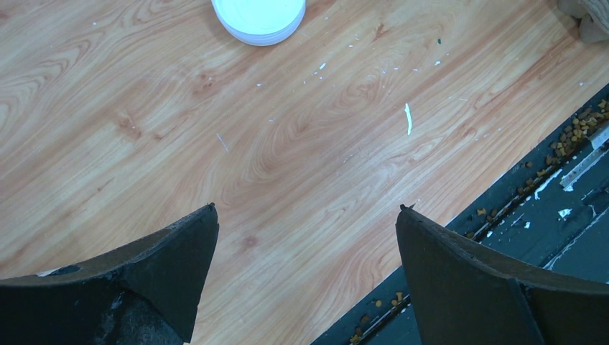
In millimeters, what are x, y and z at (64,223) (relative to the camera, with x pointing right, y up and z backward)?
(-242, -48, -303)

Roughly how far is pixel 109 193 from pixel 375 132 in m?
0.277

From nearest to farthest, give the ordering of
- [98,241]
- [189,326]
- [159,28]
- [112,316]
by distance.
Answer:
1. [112,316]
2. [189,326]
3. [98,241]
4. [159,28]

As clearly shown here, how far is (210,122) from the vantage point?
0.319 m

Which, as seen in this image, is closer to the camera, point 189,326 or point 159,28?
point 189,326

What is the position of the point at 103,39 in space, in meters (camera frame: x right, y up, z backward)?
(-0.216, 0.143, -0.322)

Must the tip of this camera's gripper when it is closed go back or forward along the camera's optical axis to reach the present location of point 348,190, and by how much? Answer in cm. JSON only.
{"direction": "forward", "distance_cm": 17.0}

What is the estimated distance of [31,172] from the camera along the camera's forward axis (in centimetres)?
30.6

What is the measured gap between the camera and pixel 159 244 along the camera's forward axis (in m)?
0.094

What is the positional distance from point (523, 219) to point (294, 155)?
25.1 cm

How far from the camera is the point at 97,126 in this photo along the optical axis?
313 mm

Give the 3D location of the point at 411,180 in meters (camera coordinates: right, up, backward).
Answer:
(0.106, -0.005, -0.323)

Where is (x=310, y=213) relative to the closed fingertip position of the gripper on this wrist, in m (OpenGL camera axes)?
(0.002, -0.020, -0.166)

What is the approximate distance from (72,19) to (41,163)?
0.153 meters

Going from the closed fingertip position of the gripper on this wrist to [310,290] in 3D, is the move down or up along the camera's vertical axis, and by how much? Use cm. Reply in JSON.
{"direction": "down", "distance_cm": 9.6}

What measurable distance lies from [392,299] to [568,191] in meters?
0.222

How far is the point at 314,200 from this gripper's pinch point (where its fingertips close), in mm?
168

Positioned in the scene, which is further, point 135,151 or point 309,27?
point 309,27

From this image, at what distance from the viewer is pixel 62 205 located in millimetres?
304

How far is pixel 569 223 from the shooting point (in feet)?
1.071

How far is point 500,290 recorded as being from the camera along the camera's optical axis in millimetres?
69

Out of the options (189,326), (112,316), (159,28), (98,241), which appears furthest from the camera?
(159,28)

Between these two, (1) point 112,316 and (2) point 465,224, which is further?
(2) point 465,224

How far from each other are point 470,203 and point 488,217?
1.53 inches

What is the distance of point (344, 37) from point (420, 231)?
27.6cm

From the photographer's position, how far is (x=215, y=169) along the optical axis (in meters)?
0.315

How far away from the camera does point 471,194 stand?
0.324 meters
